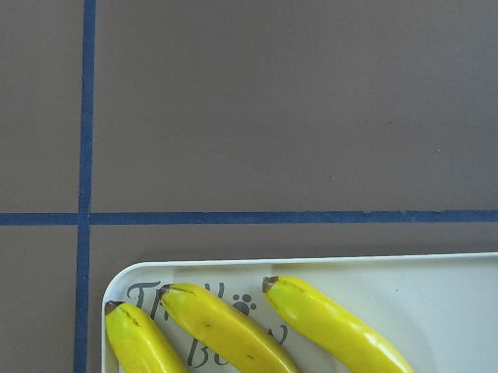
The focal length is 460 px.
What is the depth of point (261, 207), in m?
0.384
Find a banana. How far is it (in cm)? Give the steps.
Position in the image: (375, 362)
Endpoints: (328, 350), (356, 317)
Apparent span = sqrt((356 - 328)^2 + (350 - 317)^2) = 43 px
True span ≈ 3.3 cm
Distance from the camera = focal length * true span / apparent span = 460 * 3.3 / 43 = 35.3 cm
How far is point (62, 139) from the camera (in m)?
0.379
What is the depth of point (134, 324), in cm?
33.8
